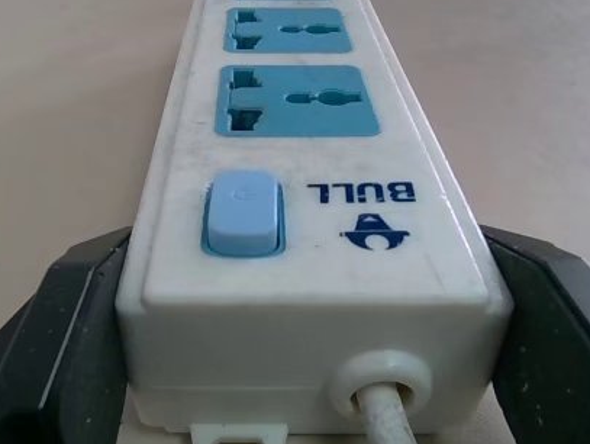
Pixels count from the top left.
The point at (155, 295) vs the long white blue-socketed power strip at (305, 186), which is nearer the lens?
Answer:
point at (155, 295)
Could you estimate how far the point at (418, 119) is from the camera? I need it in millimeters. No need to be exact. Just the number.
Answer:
123
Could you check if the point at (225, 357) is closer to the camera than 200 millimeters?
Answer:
Yes
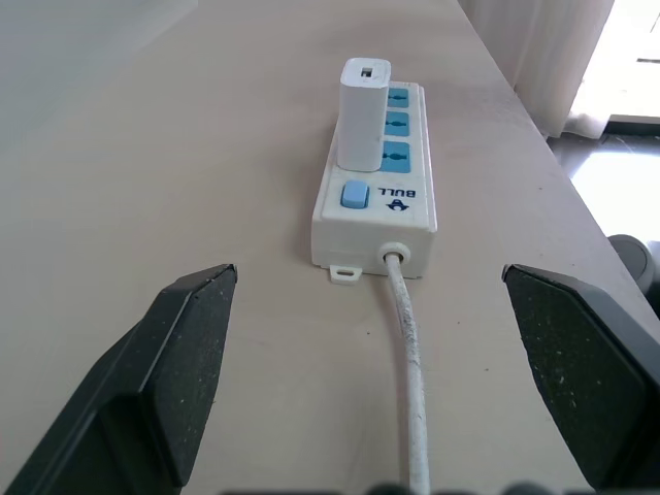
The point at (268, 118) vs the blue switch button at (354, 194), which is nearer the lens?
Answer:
blue switch button at (354, 194)
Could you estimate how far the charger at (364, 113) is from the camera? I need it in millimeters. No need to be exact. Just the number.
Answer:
184
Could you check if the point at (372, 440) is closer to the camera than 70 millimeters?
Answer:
No
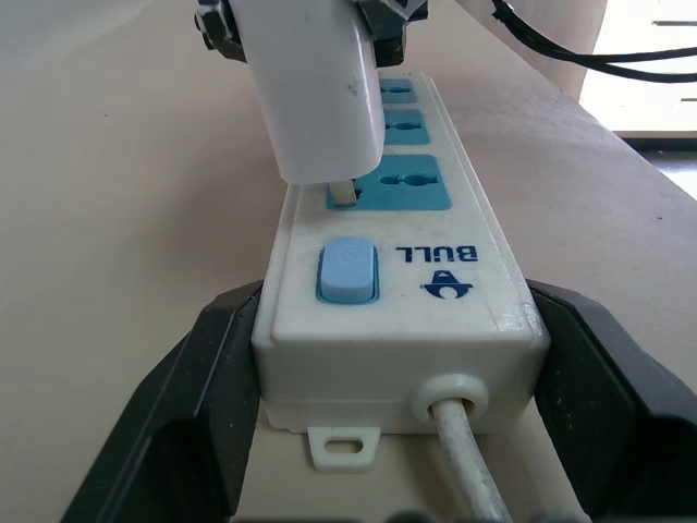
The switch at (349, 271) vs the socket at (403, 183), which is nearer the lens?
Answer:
switch
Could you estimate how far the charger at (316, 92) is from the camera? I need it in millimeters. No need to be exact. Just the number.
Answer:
86
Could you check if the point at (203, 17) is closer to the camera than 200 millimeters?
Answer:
Yes
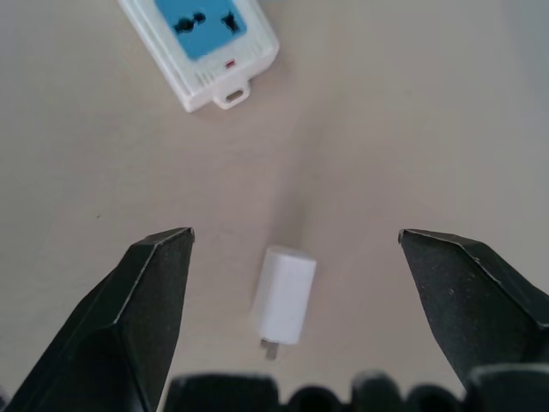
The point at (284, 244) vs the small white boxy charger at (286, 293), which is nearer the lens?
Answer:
small white boxy charger at (286, 293)
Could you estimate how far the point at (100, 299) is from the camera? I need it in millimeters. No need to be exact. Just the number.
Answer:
62
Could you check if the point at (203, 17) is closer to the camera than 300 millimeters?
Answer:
Yes
